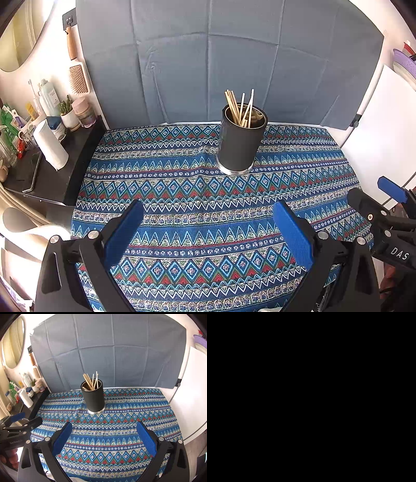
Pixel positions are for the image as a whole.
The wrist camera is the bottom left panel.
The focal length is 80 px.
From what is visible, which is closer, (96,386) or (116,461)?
(116,461)

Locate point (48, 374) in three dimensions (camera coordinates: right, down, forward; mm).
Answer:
(-442, -207, 508)

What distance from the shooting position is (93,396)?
36.9 cm

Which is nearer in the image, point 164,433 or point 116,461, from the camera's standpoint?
point 116,461

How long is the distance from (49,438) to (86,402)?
35.3cm

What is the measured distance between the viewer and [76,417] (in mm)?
434

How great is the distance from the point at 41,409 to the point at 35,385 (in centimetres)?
22.6

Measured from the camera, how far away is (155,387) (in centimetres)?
57.5

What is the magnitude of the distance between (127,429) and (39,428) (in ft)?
1.824

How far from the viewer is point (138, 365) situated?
17.74 inches

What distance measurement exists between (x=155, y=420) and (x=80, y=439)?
42.5 centimetres

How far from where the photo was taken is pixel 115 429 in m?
0.380

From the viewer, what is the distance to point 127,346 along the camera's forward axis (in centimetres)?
37.0

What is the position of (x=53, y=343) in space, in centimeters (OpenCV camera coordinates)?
(-31.7, -36.5, 33.5)

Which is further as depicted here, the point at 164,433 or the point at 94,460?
the point at 164,433

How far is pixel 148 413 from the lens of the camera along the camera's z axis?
1.378 ft

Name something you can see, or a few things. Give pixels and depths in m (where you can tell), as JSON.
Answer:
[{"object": "white board", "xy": [191, 391]}, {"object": "purple colander", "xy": [199, 341]}, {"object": "patterned blue cloth", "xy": [122, 417], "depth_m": 0.426}, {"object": "black cylindrical holder", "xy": [93, 398], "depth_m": 0.378}]

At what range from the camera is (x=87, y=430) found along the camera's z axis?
0.382 m
